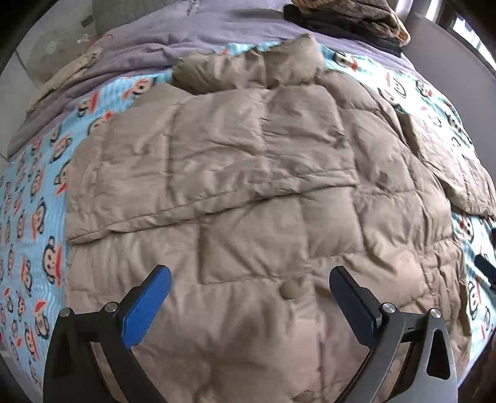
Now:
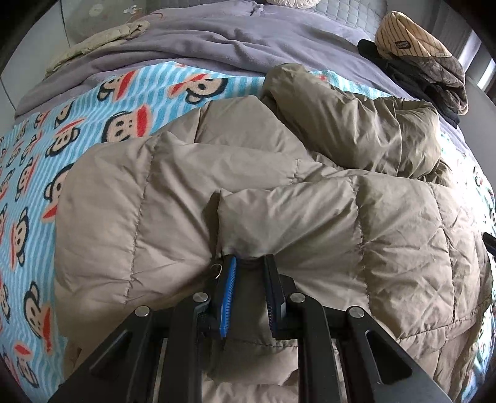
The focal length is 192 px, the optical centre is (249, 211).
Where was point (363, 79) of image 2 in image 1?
[273, 38]
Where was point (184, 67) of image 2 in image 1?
[130, 78]
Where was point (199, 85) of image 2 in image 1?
[140, 87]
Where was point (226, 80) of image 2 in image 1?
[155, 78]
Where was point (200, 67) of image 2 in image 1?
[142, 74]
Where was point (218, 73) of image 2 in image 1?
[153, 75]
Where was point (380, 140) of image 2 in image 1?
[239, 71]
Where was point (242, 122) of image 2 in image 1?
[155, 96]
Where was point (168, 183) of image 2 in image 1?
[119, 133]
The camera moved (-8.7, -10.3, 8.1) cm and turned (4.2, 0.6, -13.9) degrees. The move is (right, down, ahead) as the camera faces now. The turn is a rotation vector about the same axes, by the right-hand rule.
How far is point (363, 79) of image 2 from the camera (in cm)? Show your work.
Match in image 1: (273, 38)
Lens distortion: too large to triangulate
Depth by eye ≈ 27.7 cm
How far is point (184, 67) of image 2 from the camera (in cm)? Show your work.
Match in image 1: (130, 78)
Lens distortion: too large to triangulate
Depth by eye ≈ 22.4 cm
